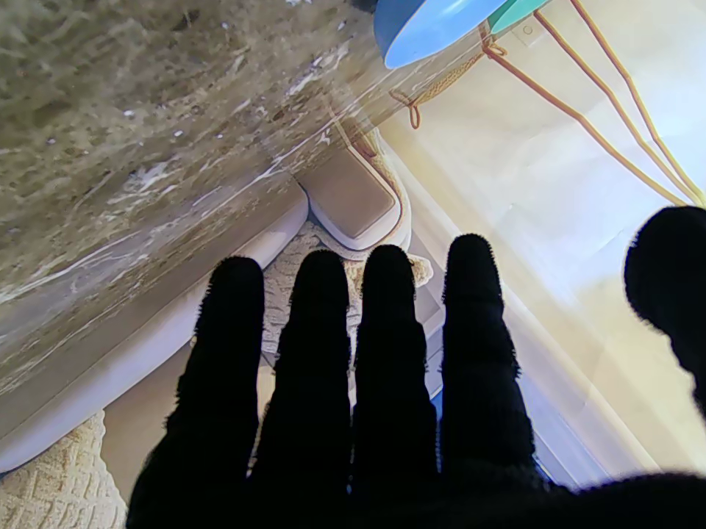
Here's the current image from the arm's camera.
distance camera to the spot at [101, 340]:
508 mm.
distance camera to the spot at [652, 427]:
495 mm.
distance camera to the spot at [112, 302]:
423 mm.
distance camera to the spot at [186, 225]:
334 mm.
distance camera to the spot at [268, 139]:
269 mm.
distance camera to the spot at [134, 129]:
154 mm.
